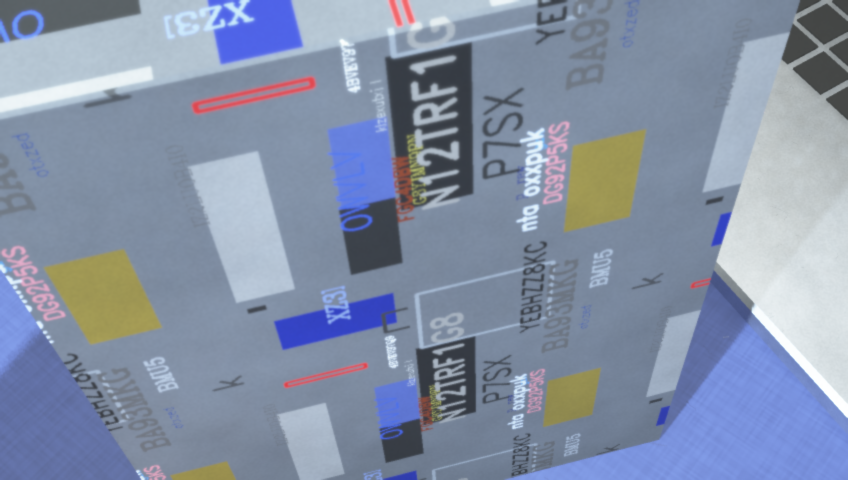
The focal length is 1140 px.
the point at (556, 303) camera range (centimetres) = 28.6
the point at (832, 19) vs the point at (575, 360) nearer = point at (575, 360)
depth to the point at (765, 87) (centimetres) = 23.3
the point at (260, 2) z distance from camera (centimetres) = 19.8
